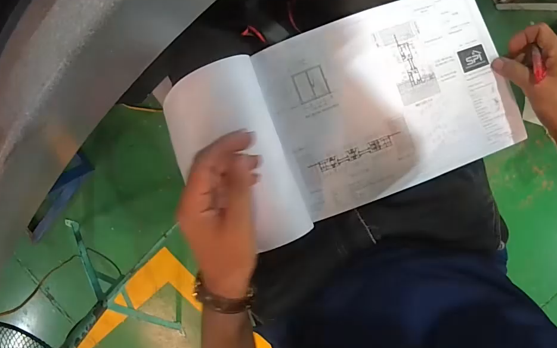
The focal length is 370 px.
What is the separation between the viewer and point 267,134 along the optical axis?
0.407 meters

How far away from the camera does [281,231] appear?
0.396m

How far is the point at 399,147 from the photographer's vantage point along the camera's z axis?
403 mm

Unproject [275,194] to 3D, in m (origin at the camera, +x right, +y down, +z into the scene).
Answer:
(-0.003, 0.022, 0.399)

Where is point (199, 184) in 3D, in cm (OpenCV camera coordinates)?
(-7.1, 1.0, 32.1)

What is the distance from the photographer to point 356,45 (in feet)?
1.285

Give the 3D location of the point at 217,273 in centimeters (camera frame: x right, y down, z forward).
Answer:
(-5.8, 9.0, 32.6)

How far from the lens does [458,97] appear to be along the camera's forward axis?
1.261 feet

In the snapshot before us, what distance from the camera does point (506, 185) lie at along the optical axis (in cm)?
111.8

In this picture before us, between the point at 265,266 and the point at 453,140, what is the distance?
28.2 centimetres

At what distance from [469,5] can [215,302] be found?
1.445 ft

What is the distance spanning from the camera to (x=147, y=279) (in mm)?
1384

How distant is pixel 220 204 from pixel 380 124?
0.666 ft

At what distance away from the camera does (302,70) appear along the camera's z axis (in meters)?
0.403

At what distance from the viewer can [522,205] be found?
1098 mm

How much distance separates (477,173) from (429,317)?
0.773 ft
